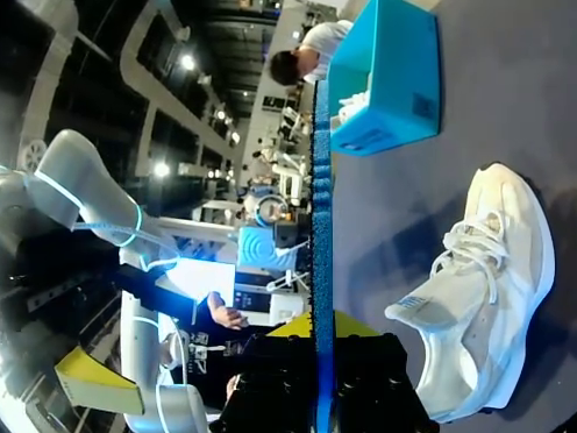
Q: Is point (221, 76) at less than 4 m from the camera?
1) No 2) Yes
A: 1
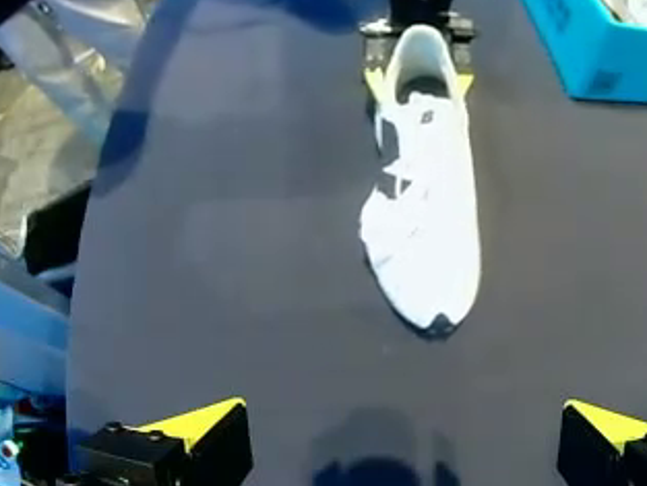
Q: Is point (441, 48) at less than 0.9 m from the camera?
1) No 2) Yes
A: 2
